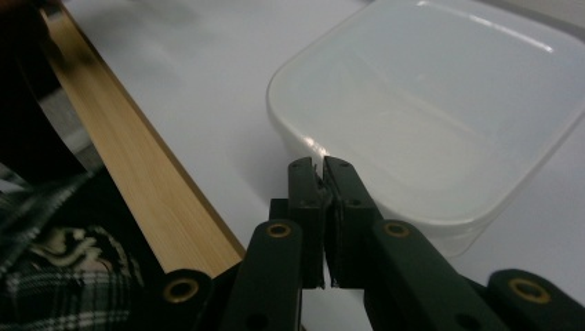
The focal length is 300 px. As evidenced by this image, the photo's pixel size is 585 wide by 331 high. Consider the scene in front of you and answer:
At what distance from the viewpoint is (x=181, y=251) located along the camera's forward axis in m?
0.197

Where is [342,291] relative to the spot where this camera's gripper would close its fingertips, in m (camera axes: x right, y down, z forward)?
(0.018, 0.057, 0.044)

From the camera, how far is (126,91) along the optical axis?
0.265m

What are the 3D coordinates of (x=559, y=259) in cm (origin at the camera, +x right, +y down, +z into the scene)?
(13.2, 4.6, 14.6)

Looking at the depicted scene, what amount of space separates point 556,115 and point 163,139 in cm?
26.6

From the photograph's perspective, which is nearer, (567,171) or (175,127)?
(567,171)

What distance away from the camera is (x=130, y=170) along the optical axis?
0.783 feet

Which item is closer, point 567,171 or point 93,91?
point 567,171

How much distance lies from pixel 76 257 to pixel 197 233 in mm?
118

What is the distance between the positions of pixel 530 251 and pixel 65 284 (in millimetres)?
291

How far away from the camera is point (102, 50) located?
299 millimetres

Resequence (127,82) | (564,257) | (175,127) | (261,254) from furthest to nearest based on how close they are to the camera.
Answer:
1. (127,82)
2. (175,127)
3. (564,257)
4. (261,254)

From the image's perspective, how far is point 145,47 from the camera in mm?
290

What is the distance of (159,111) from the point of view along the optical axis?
24.2 centimetres

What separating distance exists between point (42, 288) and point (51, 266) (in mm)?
24

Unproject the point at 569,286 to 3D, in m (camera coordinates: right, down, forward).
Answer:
(0.131, 0.056, 0.140)

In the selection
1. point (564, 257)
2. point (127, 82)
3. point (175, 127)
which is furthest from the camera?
point (127, 82)

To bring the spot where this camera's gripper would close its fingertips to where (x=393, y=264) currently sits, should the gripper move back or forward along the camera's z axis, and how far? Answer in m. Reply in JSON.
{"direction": "back", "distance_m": 0.052}

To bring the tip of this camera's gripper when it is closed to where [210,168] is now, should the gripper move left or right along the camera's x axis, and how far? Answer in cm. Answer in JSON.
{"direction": "left", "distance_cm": 6.5}

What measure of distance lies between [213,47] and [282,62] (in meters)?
0.073

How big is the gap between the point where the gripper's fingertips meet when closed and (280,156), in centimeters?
9.4

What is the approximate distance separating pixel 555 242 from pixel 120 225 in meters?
0.310

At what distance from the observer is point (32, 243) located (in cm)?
24.6

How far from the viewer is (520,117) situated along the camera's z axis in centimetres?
19.0

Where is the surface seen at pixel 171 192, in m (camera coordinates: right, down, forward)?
(-0.089, 0.019, 0.222)

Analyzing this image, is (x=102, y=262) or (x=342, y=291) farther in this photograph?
(x=102, y=262)

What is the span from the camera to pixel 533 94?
0.197 m
